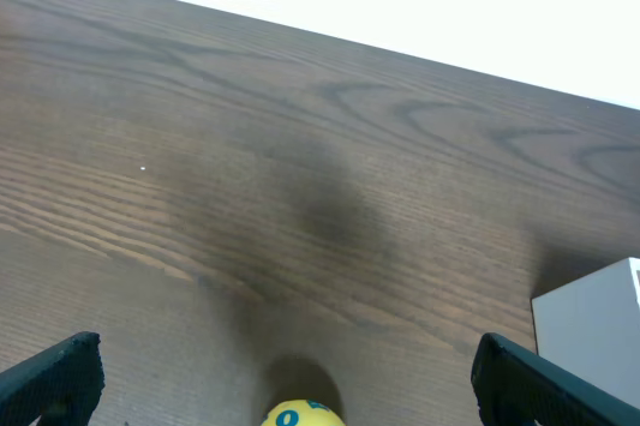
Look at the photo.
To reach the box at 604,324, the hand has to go right.
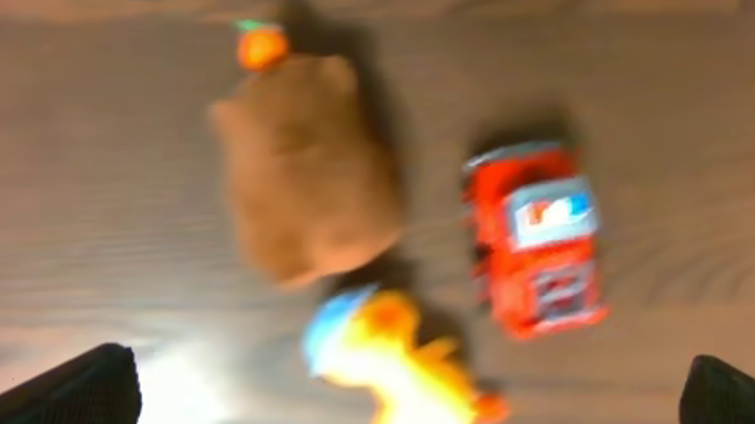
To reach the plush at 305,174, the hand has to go left.
